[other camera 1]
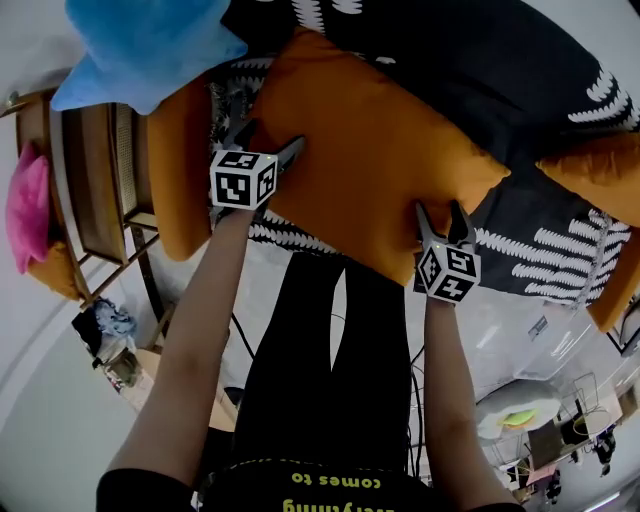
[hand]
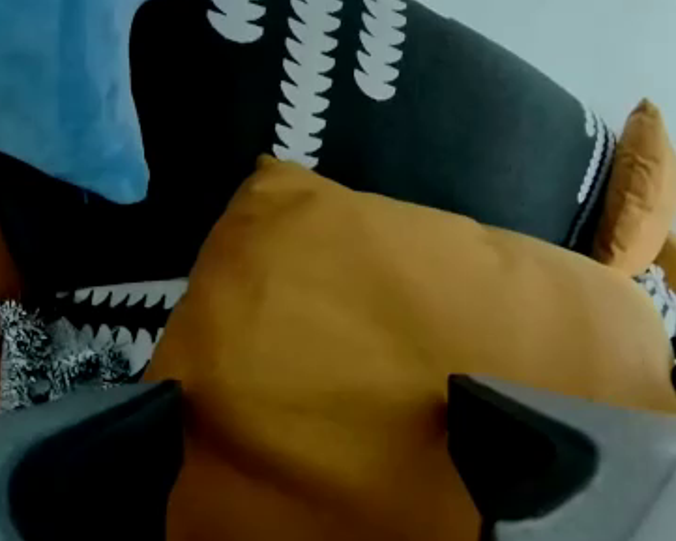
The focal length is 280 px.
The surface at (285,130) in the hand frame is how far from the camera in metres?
Approximately 0.222 m.
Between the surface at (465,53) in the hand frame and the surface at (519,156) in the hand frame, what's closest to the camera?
The surface at (465,53) in the hand frame is closer to the camera.
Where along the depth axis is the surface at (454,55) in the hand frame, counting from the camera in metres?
0.239 m.
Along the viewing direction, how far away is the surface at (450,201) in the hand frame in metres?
The depth is 0.336 m.
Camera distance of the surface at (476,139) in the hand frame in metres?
It's about 0.302 m away.
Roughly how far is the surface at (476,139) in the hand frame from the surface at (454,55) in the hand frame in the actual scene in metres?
Estimated: 0.102 m.
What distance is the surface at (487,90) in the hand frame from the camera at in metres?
Depth: 0.274 m.
